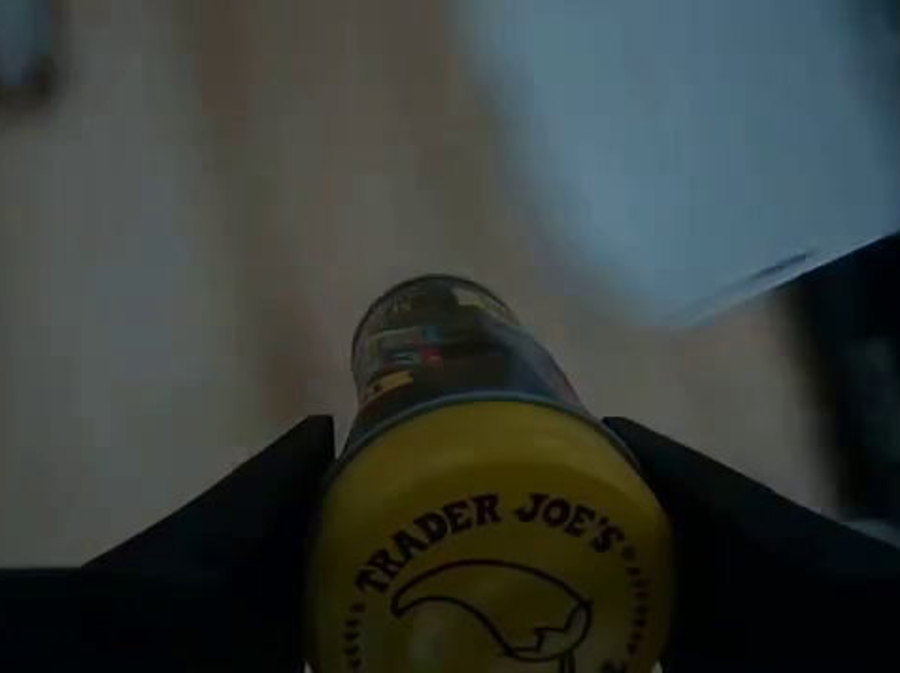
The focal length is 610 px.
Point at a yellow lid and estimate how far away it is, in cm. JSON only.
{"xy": [491, 568], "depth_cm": 7.5}
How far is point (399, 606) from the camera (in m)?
0.076
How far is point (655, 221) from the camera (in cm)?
30.1
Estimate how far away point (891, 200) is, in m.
0.326
